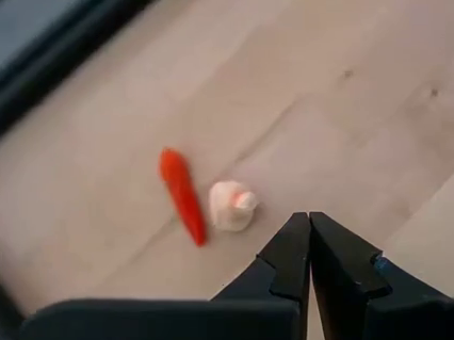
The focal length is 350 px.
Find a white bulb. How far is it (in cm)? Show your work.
Location: (230, 205)
Endpoints: (233, 180), (233, 231)
Apparent span = 231 − 180 = 51 px
True span ≈ 2.9 cm
Depth = focal length × true span ÷ apparent span = 350 × 2.9 ÷ 51 = 19.9 cm
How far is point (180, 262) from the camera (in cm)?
19.5
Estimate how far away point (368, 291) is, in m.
0.06
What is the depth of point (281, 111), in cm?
20.5
